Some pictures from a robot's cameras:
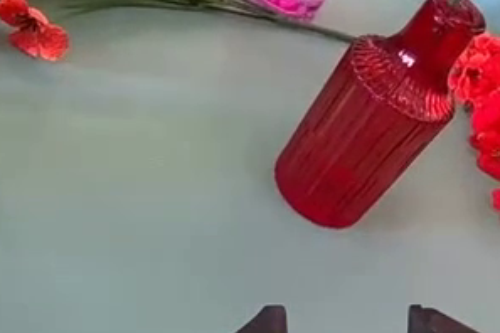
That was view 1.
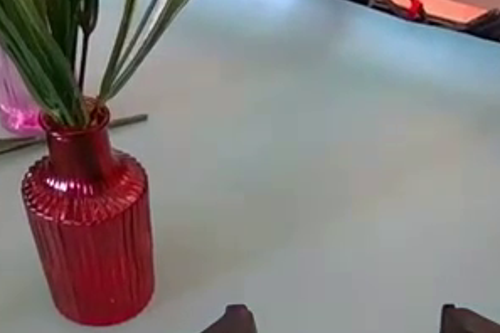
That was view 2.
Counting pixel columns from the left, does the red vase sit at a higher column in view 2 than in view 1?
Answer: no
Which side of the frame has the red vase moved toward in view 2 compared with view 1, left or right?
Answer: left
